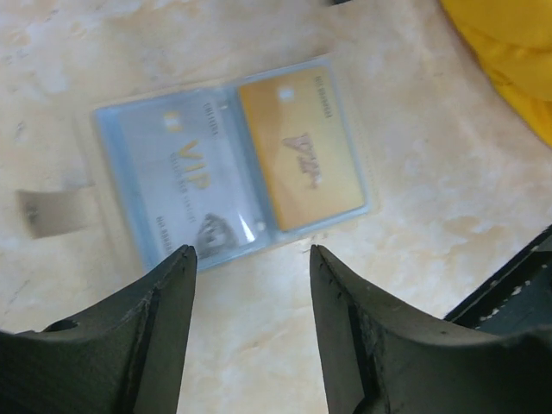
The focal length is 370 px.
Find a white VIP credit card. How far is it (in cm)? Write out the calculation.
Position in the image: (183, 185)
Opposite edges: (156, 98), (207, 259)
Apparent span = √((207 - 156)² + (259 - 98)²) = 169 px
Real span ≈ 9.0 cm
Distance from the camera = focal length · real span / apparent span = 370 · 9.0 / 169 = 19.7 cm
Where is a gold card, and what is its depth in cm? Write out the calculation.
Position in the image: (290, 101)
Opposite edges: (281, 75), (323, 218)
Apparent span = √((323 - 281)² + (218 - 75)²) = 149 px
Real span ≈ 8.6 cm
Distance from the camera = focal length · real span / apparent span = 370 · 8.6 / 149 = 21.4 cm
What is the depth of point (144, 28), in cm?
20.7
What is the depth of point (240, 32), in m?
0.22
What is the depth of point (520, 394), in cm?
3.7
